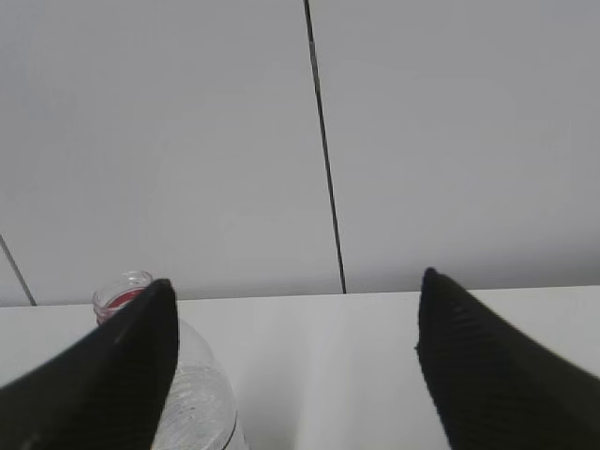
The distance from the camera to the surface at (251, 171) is 495 mm.
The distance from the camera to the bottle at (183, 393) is 217 mm.
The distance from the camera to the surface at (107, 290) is 214 mm.
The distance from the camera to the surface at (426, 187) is 483 mm.
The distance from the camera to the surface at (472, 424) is 89 mm.
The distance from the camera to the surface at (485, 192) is 479 mm.
